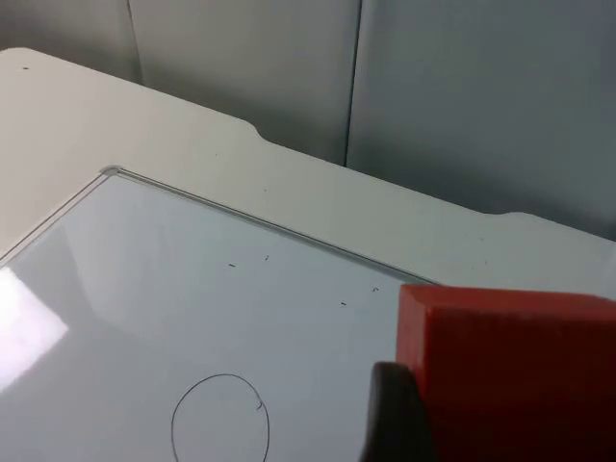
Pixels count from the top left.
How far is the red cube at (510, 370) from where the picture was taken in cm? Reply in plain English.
Maybe 10.6 centimetres.

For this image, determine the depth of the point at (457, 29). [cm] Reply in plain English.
I'd estimate 69.8 centimetres.

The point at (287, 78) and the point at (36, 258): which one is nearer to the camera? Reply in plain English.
The point at (36, 258) is closer.

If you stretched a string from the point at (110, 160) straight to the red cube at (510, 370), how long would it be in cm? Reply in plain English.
That's roughly 79.0 centimetres.

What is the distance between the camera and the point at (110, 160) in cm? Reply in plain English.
Looks like 81.9 centimetres.

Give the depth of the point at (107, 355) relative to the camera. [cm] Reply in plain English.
Roughly 59.0 centimetres from the viewpoint.

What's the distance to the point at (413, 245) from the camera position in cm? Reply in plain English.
Maybe 72.6 centimetres.

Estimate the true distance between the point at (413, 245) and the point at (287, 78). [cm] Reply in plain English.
It's about 32.7 centimetres.

